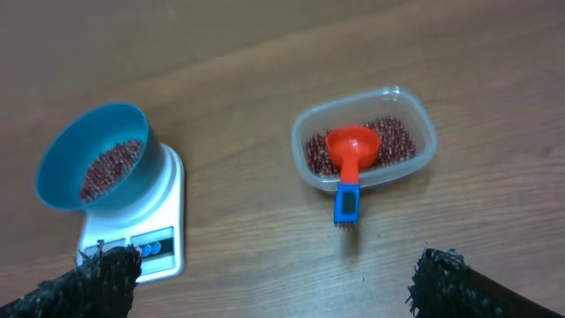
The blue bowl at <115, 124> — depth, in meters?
0.446 m

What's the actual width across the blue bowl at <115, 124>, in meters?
0.166 m

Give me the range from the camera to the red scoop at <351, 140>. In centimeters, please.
36.6 cm

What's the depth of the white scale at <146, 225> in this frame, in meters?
0.399 m

